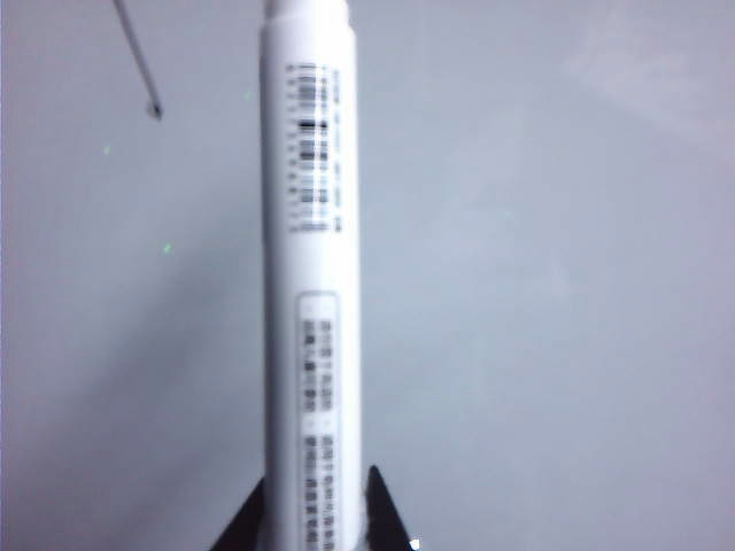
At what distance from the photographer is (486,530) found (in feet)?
1.11

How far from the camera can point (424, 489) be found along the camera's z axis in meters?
0.32

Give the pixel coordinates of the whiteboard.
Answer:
(551,287)

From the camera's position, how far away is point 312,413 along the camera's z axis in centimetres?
7.3

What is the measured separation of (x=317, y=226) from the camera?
0.237 ft

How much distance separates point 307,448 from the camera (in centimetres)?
7.3

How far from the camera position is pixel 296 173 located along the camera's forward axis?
0.07 meters

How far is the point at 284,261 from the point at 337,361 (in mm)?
16

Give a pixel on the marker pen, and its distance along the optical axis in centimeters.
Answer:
[311, 297], 7.2 centimeters

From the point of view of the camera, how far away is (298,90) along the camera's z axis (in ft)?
0.23

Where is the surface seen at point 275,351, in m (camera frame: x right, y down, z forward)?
(-0.014, 0.011, 0.072)

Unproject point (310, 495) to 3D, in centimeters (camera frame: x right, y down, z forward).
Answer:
(-0.9, 3.0, 7.2)

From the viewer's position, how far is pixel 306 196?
0.235ft

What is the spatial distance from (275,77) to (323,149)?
12 mm
